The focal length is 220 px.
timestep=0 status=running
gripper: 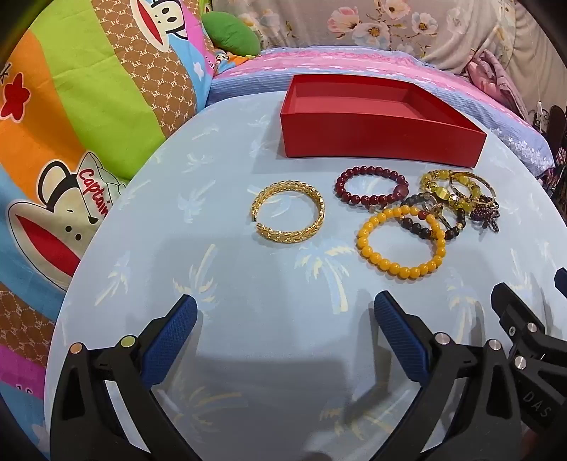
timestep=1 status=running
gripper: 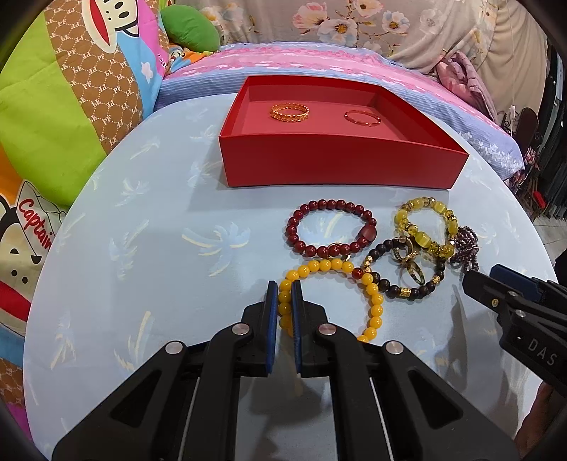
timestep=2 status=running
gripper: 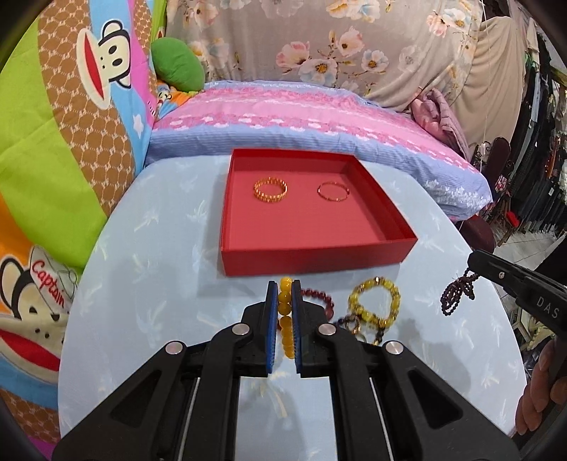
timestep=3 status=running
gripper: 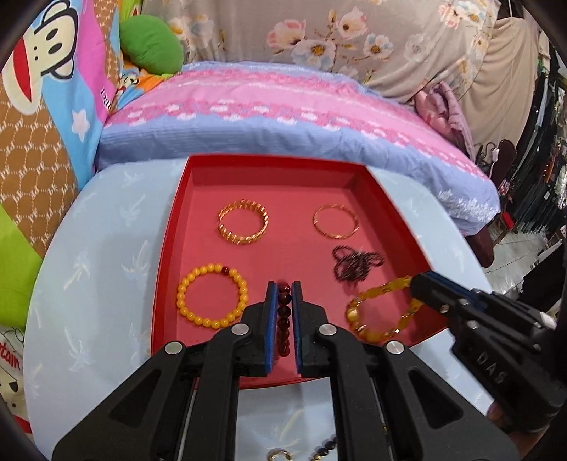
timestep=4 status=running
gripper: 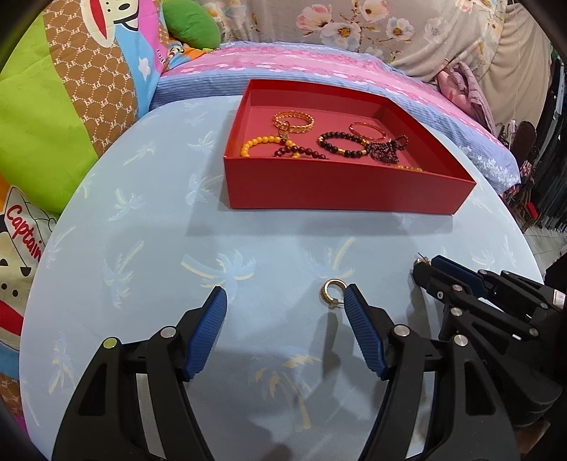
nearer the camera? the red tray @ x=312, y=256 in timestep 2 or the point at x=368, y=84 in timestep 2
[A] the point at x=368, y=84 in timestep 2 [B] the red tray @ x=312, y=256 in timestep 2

B

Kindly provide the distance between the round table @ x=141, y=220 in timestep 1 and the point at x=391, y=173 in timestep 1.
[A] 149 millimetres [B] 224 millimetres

B

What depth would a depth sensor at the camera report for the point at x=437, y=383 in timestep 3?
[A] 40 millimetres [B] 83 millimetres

A

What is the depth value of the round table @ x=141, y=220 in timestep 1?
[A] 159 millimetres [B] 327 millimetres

A

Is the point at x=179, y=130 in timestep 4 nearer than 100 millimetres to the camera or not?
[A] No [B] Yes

A

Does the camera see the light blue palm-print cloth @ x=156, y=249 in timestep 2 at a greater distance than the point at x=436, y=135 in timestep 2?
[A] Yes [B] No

B

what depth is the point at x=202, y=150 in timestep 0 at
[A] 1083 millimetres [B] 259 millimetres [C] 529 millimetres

B

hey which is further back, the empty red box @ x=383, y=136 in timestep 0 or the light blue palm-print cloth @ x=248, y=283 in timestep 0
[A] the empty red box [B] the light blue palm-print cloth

A

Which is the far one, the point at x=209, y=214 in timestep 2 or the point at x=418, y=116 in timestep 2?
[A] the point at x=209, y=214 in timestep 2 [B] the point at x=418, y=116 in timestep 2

B

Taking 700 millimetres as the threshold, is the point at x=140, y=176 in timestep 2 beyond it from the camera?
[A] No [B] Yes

A

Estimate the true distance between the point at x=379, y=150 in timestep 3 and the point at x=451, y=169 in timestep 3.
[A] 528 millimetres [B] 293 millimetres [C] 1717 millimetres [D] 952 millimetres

B

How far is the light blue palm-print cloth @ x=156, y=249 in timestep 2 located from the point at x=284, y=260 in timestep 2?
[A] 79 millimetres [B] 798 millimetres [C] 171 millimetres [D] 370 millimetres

C

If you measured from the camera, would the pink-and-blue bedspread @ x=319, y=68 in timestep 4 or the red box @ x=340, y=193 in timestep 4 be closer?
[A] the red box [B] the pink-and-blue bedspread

A

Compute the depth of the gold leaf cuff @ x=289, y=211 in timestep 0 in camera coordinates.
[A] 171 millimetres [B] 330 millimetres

A

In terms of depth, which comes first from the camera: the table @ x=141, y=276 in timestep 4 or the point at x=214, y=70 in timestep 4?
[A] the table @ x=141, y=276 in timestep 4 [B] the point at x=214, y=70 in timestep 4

A

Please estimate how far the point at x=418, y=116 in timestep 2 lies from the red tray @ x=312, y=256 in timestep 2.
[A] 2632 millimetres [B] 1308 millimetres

B

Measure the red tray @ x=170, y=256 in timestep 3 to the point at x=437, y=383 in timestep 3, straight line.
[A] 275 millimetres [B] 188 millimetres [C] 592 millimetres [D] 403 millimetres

B

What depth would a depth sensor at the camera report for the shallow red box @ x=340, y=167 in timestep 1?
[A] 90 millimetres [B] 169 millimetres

B

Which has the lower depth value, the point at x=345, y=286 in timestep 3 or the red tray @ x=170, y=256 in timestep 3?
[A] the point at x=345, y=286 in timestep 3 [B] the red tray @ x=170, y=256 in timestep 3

B

